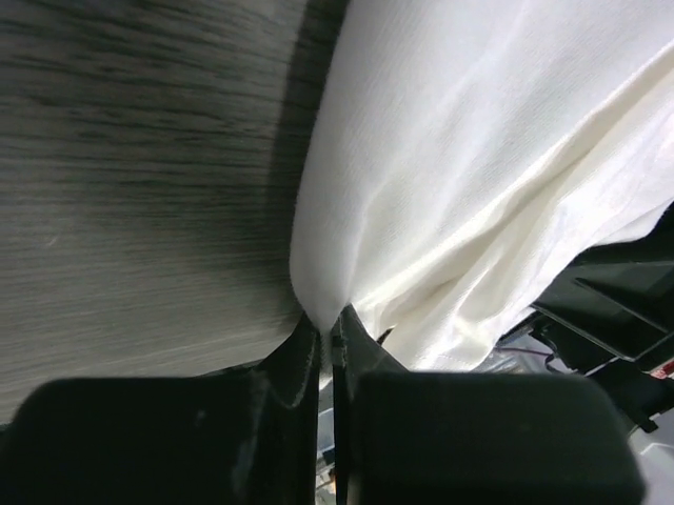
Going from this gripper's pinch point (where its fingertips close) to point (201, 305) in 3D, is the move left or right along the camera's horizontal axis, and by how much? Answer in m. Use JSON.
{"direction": "left", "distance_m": 0.034}

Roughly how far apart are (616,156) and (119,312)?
0.153m

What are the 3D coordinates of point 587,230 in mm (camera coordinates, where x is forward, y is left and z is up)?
(174, -106, 10)

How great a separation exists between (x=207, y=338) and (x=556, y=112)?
122mm

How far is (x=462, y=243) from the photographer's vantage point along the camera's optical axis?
0.475 ft

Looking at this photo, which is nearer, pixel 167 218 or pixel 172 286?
pixel 167 218

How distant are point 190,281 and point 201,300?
0.040 feet

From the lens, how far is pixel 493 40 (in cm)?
7.7

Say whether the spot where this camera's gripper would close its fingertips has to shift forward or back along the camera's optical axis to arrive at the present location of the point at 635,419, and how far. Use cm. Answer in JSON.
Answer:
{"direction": "forward", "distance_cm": 29.9}

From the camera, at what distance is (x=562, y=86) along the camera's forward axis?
0.328 ft

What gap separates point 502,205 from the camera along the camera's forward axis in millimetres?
138

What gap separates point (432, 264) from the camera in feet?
0.477

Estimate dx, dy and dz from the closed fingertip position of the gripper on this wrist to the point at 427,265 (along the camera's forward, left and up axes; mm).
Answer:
(-5, -34, 14)

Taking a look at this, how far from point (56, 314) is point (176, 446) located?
0.249 ft

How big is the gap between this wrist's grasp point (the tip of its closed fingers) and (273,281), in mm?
33

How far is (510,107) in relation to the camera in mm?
97

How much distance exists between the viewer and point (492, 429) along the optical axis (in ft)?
0.104

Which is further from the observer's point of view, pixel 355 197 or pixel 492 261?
pixel 492 261

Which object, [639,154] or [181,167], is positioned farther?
[639,154]

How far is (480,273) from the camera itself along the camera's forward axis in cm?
15.8

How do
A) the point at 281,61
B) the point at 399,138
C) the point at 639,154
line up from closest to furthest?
the point at 281,61 → the point at 399,138 → the point at 639,154

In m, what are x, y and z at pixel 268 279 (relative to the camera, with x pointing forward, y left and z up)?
(0.119, 0.020, -0.007)

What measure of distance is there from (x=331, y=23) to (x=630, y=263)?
17.8cm

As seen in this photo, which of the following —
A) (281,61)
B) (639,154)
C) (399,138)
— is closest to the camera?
(281,61)

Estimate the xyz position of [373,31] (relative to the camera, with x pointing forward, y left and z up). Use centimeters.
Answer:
(6.4, -0.5, 3.5)

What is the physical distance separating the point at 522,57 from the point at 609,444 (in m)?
0.080

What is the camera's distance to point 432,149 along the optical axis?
0.316ft
